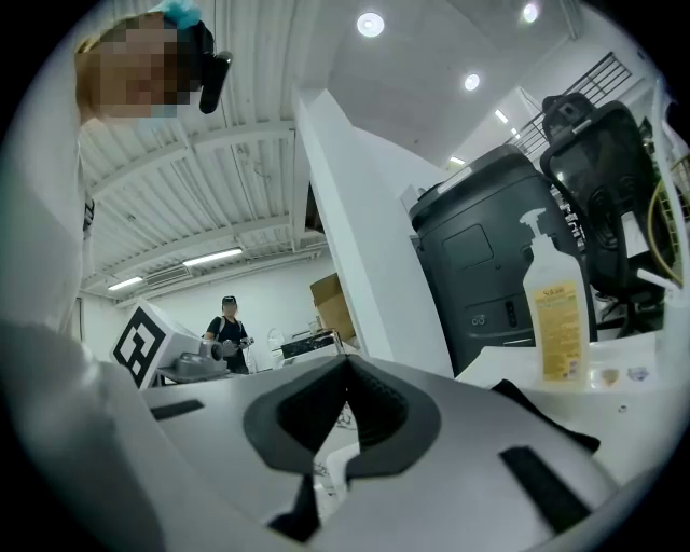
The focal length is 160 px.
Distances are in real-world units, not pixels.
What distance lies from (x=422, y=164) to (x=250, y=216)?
127.12 inches

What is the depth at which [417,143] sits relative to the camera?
155.18 inches

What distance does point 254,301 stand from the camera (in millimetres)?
3438

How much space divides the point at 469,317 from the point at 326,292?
53.10 inches

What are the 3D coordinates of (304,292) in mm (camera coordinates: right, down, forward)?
(-1047, 427, 3732)

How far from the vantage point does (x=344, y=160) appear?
0.637 m

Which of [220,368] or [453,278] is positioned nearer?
[220,368]

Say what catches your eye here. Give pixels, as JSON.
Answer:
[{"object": "person", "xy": [226, 329]}]

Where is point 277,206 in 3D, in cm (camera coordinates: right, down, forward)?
(-120.5, -114.8, 249.8)

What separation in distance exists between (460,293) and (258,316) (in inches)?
152.76

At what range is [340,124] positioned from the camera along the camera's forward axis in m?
0.725

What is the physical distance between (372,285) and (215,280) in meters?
4.323

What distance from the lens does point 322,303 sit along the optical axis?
1692 mm

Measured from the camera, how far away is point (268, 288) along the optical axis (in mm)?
3589

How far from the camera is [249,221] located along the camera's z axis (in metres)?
2.557

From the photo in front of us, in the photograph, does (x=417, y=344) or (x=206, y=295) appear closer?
(x=417, y=344)

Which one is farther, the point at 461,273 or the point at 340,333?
the point at 340,333

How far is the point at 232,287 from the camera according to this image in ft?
11.077
